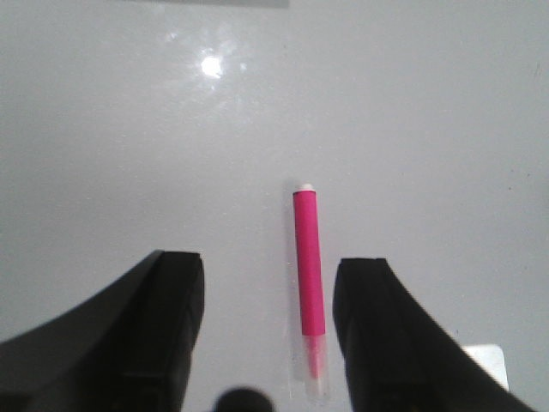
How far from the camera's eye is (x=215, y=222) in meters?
0.288

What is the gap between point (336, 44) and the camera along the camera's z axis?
31.2 centimetres

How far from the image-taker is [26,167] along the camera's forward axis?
0.292 metres

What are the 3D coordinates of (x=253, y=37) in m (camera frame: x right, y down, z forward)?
(-0.016, -0.111, 0.313)

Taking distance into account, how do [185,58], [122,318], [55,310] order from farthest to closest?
[185,58] → [55,310] → [122,318]

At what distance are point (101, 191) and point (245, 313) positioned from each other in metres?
0.128

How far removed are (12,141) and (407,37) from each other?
0.292 metres

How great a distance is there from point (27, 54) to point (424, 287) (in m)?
0.324

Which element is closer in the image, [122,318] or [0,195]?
[122,318]

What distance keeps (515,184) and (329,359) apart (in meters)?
0.174

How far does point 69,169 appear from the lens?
0.293m

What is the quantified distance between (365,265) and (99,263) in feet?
0.739

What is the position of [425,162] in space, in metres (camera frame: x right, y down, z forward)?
(0.105, -0.017, 0.297)

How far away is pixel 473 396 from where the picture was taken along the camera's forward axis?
0.067m

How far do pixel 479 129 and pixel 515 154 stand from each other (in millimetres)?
30

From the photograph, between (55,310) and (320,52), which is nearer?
(55,310)

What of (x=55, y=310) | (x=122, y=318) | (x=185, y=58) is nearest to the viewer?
(x=122, y=318)

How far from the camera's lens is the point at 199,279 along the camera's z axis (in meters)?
0.109

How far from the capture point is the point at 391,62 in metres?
0.310

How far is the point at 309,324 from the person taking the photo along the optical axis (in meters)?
0.266

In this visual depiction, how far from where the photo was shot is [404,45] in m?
0.313

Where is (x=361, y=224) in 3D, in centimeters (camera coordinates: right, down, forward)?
(5.9, 2.6, 28.9)
